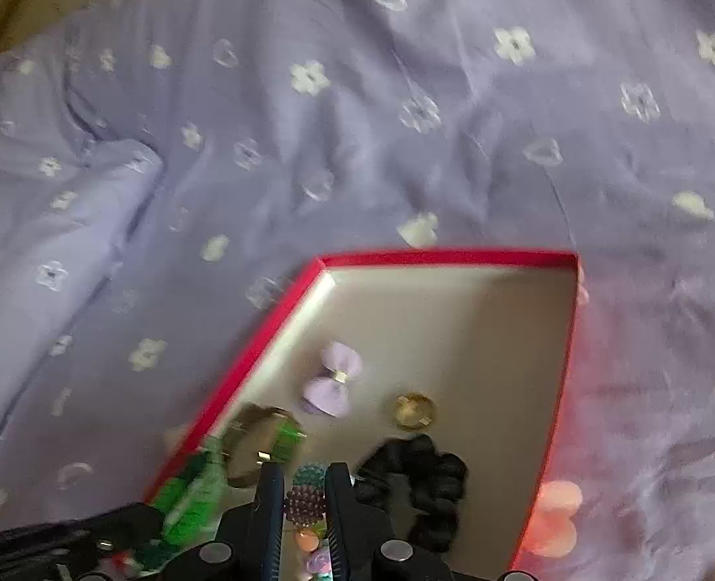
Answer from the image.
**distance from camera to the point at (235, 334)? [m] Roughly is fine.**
0.33

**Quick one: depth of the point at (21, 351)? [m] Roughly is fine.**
0.42

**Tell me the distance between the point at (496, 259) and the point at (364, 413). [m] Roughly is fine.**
0.14

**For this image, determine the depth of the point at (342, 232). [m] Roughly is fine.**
0.39

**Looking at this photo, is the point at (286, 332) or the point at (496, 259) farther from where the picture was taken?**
point at (286, 332)

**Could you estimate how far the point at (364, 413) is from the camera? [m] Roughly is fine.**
0.24

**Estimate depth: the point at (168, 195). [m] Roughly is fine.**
0.60

